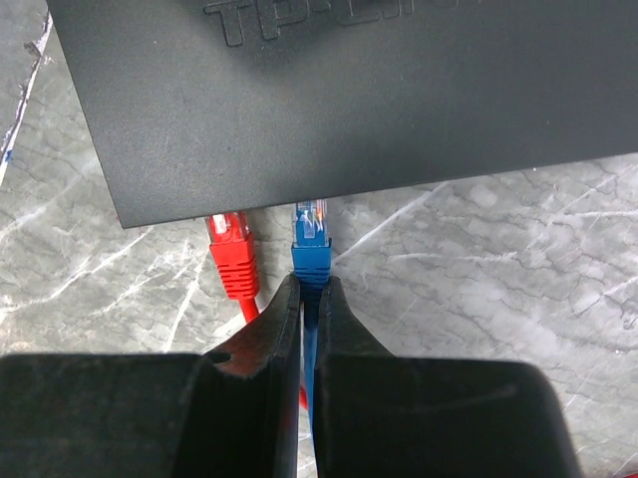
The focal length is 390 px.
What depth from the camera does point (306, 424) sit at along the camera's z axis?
5.6 centimetres

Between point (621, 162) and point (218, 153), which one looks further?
point (621, 162)

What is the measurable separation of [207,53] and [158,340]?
4.53 inches

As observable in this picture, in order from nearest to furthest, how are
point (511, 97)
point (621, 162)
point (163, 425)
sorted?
point (163, 425)
point (511, 97)
point (621, 162)

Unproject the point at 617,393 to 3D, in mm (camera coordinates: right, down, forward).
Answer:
(123, 66, 164)

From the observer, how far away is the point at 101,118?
11.1cm

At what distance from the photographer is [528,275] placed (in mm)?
148

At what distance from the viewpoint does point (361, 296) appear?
0.152 metres

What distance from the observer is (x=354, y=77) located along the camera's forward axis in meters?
0.104

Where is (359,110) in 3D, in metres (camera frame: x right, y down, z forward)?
(0.009, -0.034, 0.106)

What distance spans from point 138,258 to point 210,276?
0.094ft

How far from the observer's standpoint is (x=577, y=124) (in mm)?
107

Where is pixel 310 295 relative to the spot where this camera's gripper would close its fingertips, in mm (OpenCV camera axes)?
(0, 0, -27)

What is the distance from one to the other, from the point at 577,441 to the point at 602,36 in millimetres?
165

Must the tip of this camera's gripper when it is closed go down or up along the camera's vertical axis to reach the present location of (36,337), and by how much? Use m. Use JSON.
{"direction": "down", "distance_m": 0.024}

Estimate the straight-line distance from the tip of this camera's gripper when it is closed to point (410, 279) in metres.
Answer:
0.037

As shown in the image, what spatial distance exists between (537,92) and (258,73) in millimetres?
75

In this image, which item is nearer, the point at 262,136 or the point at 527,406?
the point at 527,406

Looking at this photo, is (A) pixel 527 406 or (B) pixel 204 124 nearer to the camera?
(A) pixel 527 406

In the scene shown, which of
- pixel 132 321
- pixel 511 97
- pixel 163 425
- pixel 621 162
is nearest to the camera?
pixel 163 425

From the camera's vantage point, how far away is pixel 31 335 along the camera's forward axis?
0.163 metres

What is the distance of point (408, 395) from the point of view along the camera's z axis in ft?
0.104

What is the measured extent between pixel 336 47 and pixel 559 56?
0.058 m

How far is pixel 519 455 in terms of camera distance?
0.029 metres

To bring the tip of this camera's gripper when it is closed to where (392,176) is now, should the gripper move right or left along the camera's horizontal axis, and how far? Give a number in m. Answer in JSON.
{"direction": "right", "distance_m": 0.024}

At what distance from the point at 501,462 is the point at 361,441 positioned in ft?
0.034

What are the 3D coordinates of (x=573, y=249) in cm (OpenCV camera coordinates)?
(9.1, 0.5, 14.4)
